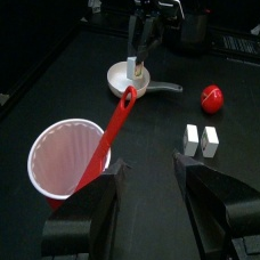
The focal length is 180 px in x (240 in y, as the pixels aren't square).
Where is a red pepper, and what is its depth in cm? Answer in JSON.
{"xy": [211, 98], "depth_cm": 45.6}
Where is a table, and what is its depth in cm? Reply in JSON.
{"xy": [257, 137], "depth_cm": 45.0}
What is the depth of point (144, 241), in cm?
29.4
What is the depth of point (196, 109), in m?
0.49
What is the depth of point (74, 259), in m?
0.06
